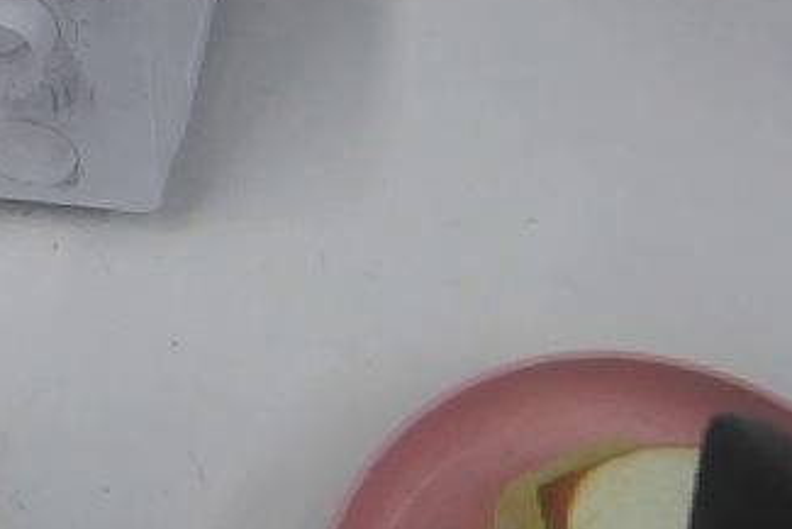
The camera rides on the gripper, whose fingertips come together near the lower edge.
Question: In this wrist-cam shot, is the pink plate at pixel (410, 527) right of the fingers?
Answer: yes

